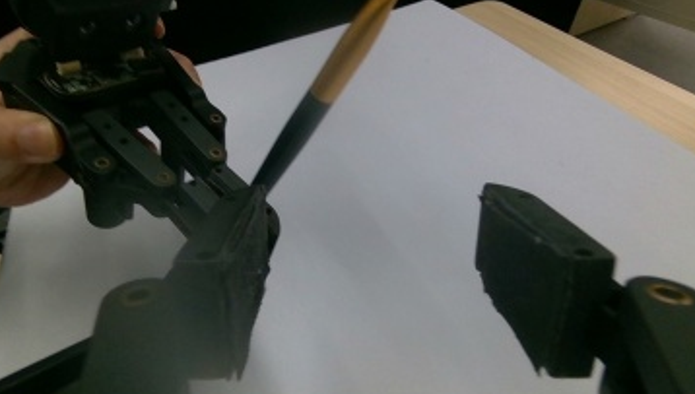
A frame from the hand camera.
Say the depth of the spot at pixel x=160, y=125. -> Approximately 186 millimetres.
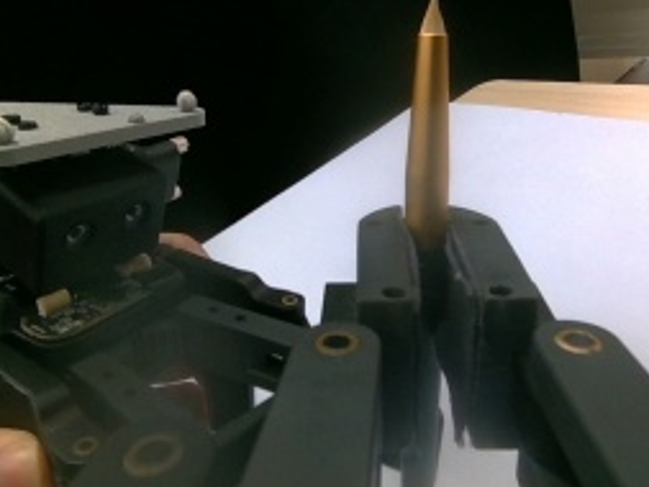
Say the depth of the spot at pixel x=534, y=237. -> Approximately 336 millimetres.
